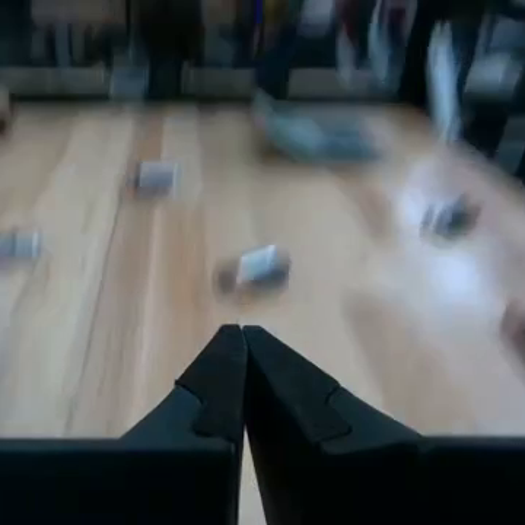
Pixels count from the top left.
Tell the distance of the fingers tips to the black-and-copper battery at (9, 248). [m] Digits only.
0.292

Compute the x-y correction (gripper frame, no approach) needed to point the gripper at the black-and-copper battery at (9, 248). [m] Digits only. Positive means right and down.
-0.155, 0.052

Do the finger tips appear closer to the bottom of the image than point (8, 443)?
no

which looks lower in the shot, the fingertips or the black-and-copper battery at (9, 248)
the fingertips

